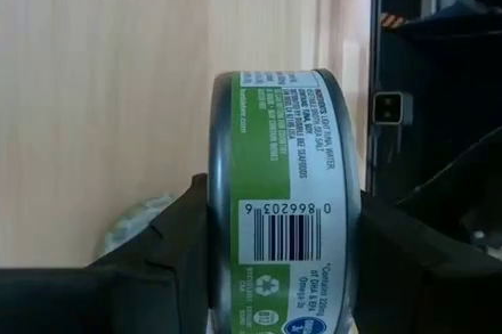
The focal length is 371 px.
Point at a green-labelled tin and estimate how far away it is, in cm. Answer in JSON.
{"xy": [284, 203], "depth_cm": 8.2}
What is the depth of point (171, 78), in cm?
22.2
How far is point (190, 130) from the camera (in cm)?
23.0
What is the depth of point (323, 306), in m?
0.09
